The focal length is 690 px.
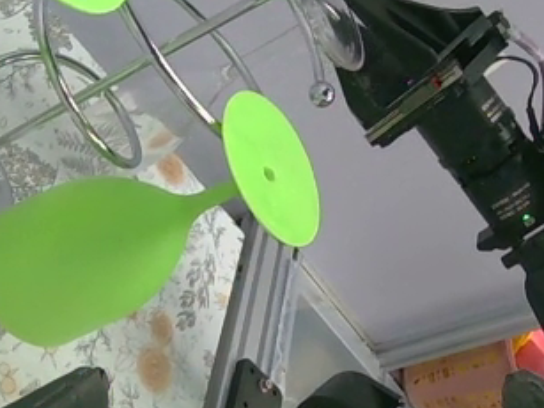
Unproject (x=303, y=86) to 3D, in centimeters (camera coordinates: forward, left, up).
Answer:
(71.9, -3.4, 11.7)

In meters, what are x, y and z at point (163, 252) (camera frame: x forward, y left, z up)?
(0.352, 0.054, -0.025)

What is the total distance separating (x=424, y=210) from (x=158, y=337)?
14.30 inches

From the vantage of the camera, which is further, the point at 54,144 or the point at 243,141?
the point at 54,144

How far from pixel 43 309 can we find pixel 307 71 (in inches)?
16.67

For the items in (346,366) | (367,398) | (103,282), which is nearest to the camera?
(103,282)

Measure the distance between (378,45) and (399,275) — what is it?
0.488 metres

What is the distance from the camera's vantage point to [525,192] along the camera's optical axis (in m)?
0.450

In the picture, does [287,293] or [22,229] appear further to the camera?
[287,293]

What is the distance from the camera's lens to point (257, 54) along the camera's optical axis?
70.3 centimetres

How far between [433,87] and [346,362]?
514 mm

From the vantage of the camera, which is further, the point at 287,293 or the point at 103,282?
the point at 287,293

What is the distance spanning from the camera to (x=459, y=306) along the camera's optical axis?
2.934 feet

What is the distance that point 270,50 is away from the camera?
2.296ft

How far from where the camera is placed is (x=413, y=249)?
0.840m

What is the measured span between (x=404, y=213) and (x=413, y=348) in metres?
0.229

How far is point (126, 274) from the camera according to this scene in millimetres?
350

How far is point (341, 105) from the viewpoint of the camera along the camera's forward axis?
2.381ft

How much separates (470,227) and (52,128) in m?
0.478

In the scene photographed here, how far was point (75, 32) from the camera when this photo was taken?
0.668m

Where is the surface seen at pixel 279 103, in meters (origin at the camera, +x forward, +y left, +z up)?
(0.735, -0.009, 0.102)

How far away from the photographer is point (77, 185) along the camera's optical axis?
36.2 cm

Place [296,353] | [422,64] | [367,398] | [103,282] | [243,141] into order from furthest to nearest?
[296,353], [367,398], [422,64], [103,282], [243,141]
